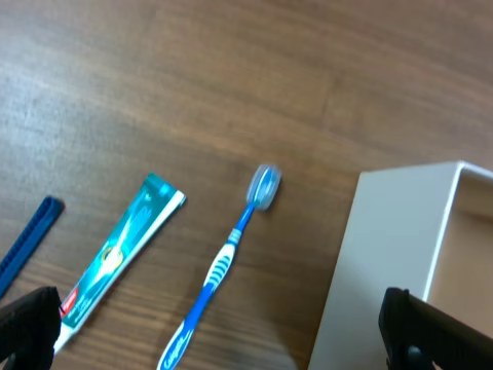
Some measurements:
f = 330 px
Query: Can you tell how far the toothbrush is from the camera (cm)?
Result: I'd estimate 26.0 cm.
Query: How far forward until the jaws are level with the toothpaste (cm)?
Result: About 15.5 cm.
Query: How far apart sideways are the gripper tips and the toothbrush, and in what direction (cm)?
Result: Should be 3.3 cm right.
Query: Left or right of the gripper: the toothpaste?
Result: Left, I think.
